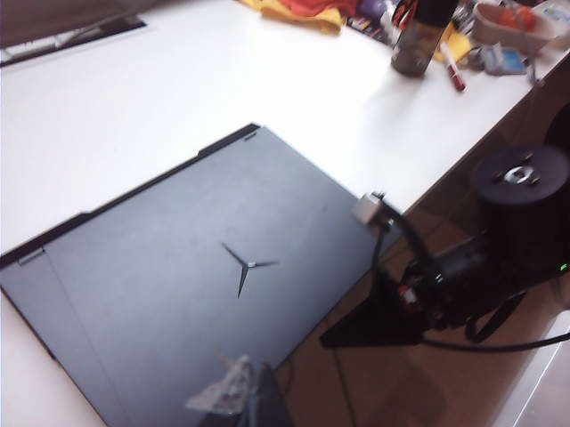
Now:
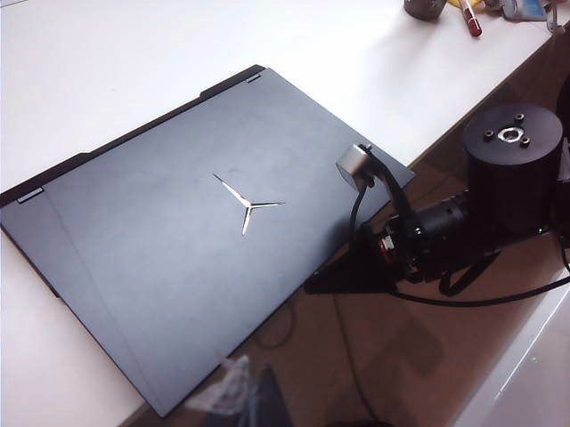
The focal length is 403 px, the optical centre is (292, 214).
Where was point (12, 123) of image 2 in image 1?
[16, 185]
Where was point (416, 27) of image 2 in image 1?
[403, 83]
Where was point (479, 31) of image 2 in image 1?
[463, 85]
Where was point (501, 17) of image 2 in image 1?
[484, 71]
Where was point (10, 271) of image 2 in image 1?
[9, 335]
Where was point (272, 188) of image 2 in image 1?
[268, 244]
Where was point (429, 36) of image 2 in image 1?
[416, 91]
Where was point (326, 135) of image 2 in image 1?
[319, 190]
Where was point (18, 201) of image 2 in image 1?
[19, 262]
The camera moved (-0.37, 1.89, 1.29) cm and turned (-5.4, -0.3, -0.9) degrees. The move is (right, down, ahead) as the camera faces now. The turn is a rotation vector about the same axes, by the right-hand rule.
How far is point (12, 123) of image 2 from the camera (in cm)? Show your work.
In image 1: (16, 185)
Lens distortion: small
Without the rotation = (16, 185) rotated by (5.4, 0.3, 0.9) degrees = (17, 142)
Disparity in y = 142 - 123 = 19 px
Pixels from centre = 142 - 214 = -72 px
Depth = (focal length * move down - pixels from centre * move ahead) / disparity = (403 * 1.89 - (-72) * 1.29) / 19 = (761.67 - (-92.88)) / 19 = 854.55 / 19 = 45.0 cm
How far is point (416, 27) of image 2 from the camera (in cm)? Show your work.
In image 1: (403, 83)
Lens distortion: small
Without the rotation = (403, 83) rotated by (5.4, 0.3, 0.9) degrees = (412, 41)
Disparity in y = 41 - 27 = 14 px
Pixels from centre = 41 - 214 = -173 px
Depth = (focal length * move down - pixels from centre * move ahead) / disparity = (403 * 1.89 - (-173) * 1.29) / 14 = (761.67 - (-223.17)) / 14 = 984.84 / 14 = 70.3 cm
